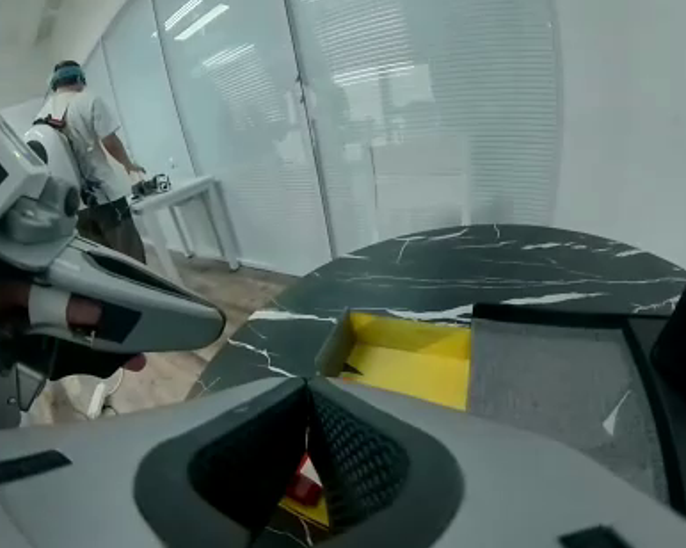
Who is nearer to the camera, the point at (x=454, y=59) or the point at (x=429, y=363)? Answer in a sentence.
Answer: The closer one is the point at (x=429, y=363).
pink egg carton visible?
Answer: nope
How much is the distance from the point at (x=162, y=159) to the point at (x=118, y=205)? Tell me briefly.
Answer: Looks like 97.2 centimetres.
